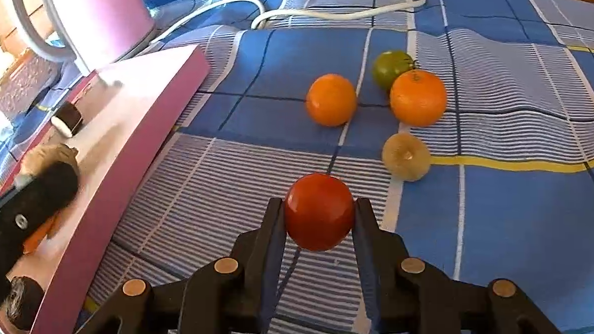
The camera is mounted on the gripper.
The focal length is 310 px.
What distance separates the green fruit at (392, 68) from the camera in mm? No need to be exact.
215

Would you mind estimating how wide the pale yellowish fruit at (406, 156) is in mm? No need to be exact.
29

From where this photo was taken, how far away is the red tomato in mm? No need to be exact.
109

